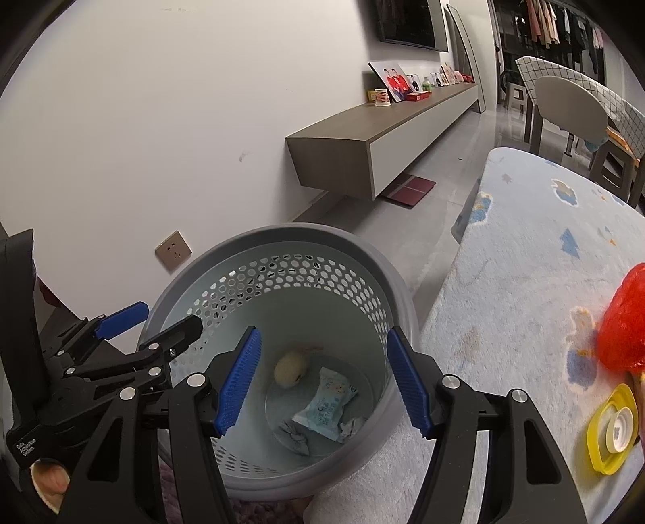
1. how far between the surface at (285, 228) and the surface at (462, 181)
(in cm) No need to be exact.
I'd say 118 cm.
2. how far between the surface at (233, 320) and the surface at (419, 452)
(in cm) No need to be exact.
I'd say 28 cm.
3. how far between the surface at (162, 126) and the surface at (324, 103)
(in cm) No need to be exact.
I'd say 63 cm.
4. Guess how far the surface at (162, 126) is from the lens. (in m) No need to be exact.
It's about 0.45 m away.
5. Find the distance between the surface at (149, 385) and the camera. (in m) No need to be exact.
That's 0.09 m.
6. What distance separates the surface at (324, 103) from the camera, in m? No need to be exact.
Around 0.82 m.
